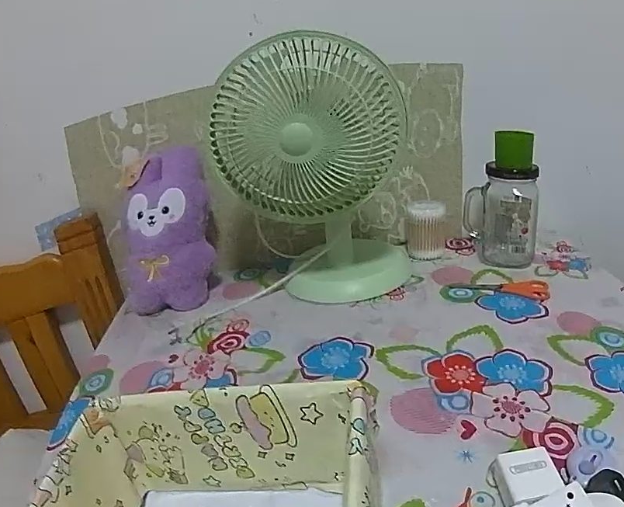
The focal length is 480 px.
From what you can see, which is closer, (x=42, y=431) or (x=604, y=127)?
(x=42, y=431)

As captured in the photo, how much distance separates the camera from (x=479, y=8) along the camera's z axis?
2.039ft

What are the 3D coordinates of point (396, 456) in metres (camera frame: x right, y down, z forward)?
(0.061, 0.153, 0.333)

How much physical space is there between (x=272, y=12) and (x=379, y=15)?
0.482 feet

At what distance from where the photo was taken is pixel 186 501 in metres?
0.312

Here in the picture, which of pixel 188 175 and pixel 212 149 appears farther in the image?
pixel 188 175

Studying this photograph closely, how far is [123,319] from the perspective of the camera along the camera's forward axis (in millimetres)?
656

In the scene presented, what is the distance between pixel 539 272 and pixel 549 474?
38.8cm

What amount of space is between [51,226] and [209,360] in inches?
16.21

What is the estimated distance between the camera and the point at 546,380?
0.384 m

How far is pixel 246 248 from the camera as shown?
74.2 centimetres

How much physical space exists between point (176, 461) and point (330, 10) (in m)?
0.592

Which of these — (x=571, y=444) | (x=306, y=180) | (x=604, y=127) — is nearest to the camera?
(x=571, y=444)

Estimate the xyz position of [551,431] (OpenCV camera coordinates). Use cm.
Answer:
(18.9, 13.7, 32.4)

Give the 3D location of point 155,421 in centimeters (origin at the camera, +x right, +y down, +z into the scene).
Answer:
(-11.1, 10.5, 30.0)

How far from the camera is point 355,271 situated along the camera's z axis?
61.6 cm

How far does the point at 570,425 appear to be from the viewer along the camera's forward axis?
320 millimetres

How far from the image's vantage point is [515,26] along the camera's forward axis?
62.9cm

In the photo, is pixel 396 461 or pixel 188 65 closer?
pixel 396 461

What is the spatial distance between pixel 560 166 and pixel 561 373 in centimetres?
45.1

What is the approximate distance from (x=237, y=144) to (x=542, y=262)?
1.437 ft

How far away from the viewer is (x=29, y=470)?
0.471 m

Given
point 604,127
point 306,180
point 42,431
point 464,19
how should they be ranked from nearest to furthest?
point 306,180
point 42,431
point 464,19
point 604,127
